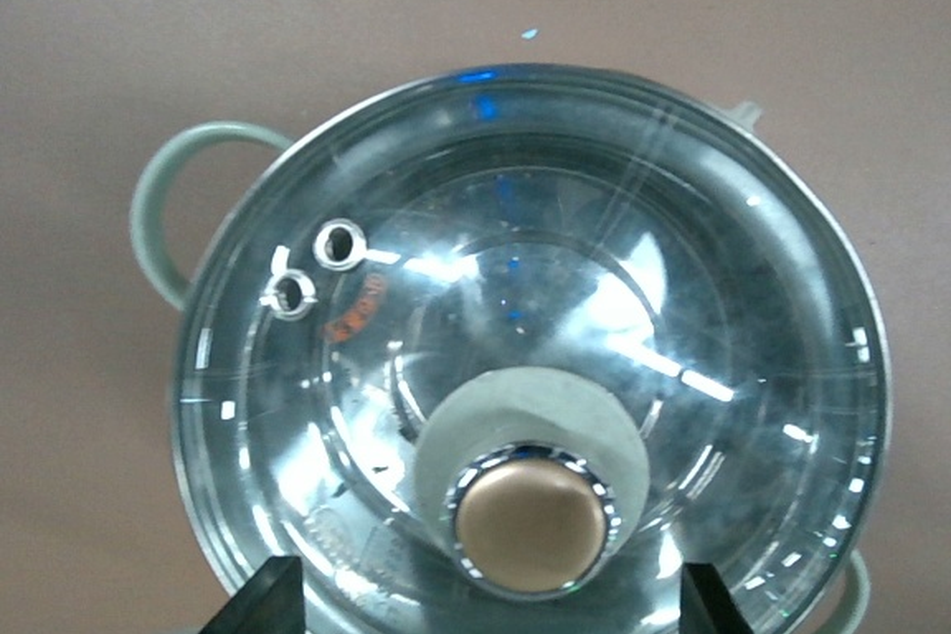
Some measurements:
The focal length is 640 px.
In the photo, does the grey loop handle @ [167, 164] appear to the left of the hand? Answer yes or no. yes
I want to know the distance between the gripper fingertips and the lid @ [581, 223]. 176 millimeters
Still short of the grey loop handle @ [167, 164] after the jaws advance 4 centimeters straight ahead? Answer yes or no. yes
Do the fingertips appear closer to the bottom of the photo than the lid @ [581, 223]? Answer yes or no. yes
